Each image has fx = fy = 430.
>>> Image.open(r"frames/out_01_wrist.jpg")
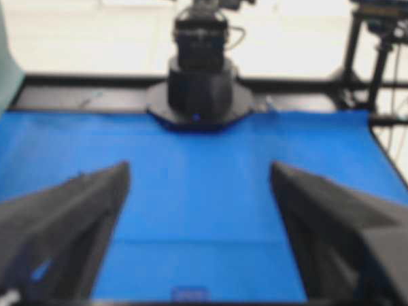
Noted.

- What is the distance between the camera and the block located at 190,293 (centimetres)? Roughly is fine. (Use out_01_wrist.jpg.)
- 41 cm
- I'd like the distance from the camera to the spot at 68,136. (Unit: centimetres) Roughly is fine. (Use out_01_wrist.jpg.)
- 73 cm
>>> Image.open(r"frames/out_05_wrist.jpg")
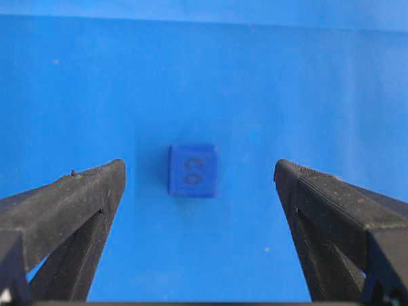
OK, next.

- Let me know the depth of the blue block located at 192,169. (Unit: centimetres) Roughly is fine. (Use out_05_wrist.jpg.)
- 32 cm
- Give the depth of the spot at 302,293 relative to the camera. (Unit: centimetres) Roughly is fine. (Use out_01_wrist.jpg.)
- 48 cm
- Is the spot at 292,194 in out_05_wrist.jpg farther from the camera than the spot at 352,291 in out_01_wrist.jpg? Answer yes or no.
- Yes
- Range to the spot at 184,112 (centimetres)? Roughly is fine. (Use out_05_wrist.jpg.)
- 36 cm
